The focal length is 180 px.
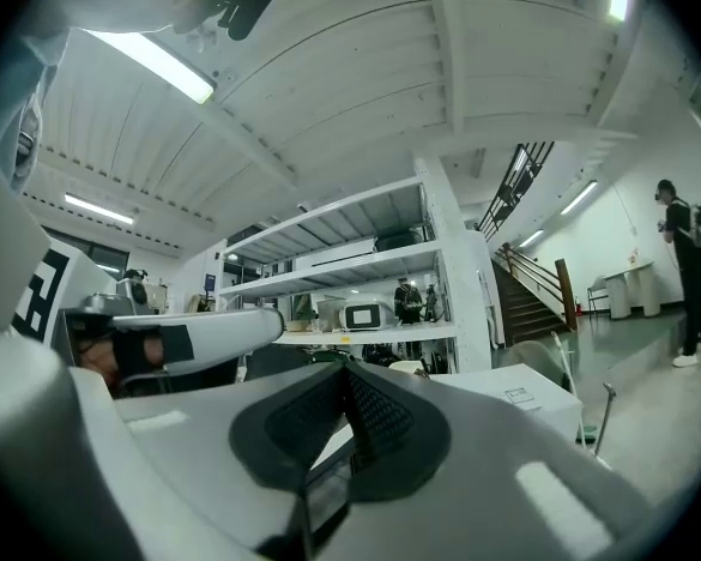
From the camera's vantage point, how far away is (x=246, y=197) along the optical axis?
2.229m

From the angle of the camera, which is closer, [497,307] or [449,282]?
[449,282]

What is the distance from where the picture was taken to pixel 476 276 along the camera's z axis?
3.470ft

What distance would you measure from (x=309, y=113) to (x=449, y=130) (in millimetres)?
1336

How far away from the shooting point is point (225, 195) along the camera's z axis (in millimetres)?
2122

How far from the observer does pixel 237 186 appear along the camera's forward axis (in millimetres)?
1998

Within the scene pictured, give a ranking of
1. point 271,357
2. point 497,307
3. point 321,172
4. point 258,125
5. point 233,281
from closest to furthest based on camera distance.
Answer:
1. point 271,357
2. point 258,125
3. point 321,172
4. point 497,307
5. point 233,281

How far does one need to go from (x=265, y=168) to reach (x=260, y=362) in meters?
1.820

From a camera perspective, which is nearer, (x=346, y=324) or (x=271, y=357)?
(x=271, y=357)

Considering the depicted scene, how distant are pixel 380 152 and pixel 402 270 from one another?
4.364ft

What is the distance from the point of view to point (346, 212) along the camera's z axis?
4.016 feet

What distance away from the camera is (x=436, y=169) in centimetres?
130.5

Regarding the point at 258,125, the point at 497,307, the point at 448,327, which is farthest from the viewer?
the point at 497,307

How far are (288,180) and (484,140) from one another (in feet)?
6.994

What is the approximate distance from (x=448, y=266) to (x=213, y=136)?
2.289 m

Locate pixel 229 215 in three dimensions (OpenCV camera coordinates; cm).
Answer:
(-201.8, -107.5, 257.7)

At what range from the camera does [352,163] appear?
5.919 ft

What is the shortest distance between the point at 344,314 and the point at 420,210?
930 millimetres

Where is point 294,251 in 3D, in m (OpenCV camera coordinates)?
(-0.582, -0.301, 1.803)

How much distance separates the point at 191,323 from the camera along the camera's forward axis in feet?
0.237

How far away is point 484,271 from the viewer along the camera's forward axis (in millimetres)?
2705

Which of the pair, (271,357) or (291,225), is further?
(291,225)

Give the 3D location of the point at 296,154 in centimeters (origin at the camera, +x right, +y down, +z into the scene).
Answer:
(-58.9, -137.3, 167.6)
